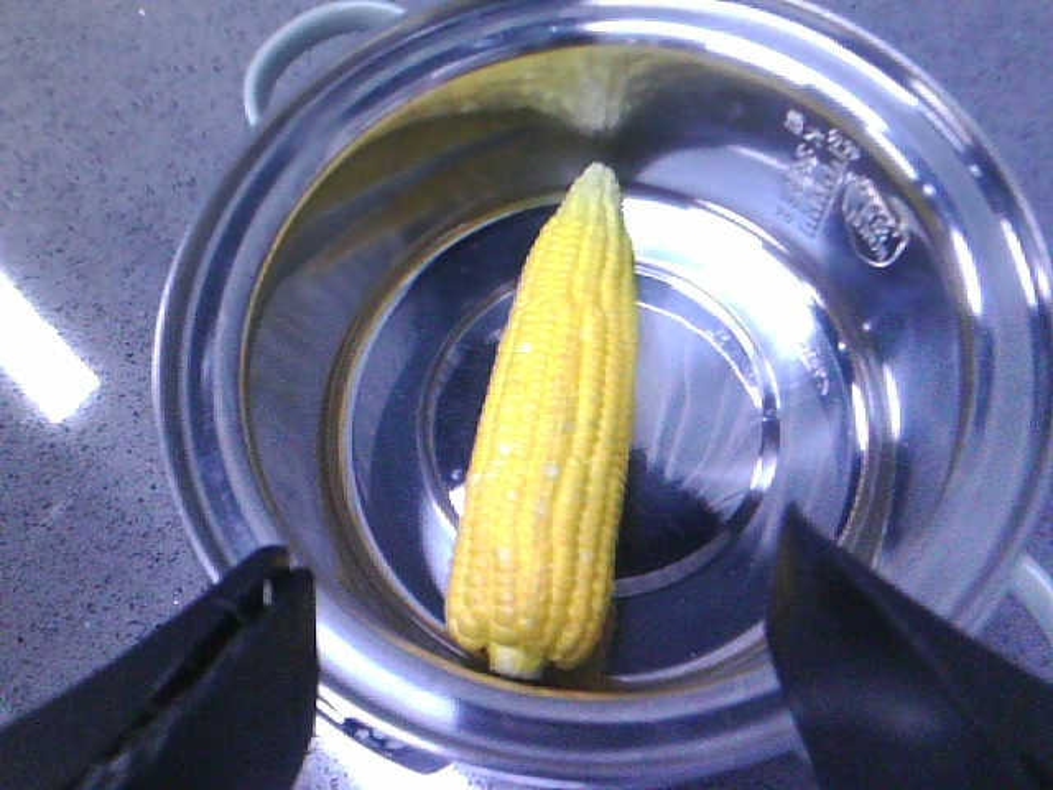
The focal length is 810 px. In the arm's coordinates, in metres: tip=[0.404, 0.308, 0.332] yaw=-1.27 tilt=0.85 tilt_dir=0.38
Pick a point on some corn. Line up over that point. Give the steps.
Corn: at (532, 576)
Spot straight below the gripper: (598, 724)
Gap right in the image ≈ -0.013 m
Gap up in the image ≈ 0.030 m
Image right, in the arm's axes = (cos(yaw), sin(yaw)) = (cos(-1.27), sin(-1.27)) = (0.296, -0.955)
Image up, in the arm's axes = (-sin(yaw), cos(yaw)) = (0.955, 0.296)
Move = gap right × image right + gap up × image up = -0.013 × (0.296, -0.955) + 0.030 × (0.955, 0.296) = (0.025, 0.021) m
Target = tip + move = (0.404, 0.308) + (0.025, 0.021) = (0.429, 0.329) m
Distance to move = √(0.025² + 0.021²) = 0.033 m
Lined up before moving (within 0.02 m)? 0.033 ≥ 0.02, so no
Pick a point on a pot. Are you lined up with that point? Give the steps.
Pot: at (846, 346)
Spot straight below the gripper: (598, 724)
Gap right in the image ≈ 0.094 m
Gap up in the image ≈ 0.111 m
Image right, in the arm's axes = (cos(yaw), sin(yaw)) = (cos(-1.27), sin(-1.27)) = (0.296, -0.955)
Image up, in the arm's axes = (-sin(yaw), cos(yaw)) = (0.955, 0.296)
Move = gap right × image right + gap up × image up = 0.094 × (0.296, -0.955) + 0.111 × (0.955, 0.296) = (0.134, -0.057) m
Target = tip + move = (0.404, 0.308) + (0.134, -0.057) = (0.538, 0.251) m
Distance to move = √(0.134² + (-0.057)²) = 0.146 m
Lined up (within 0.02 m)? 0.146 ≥ 0.02, so no
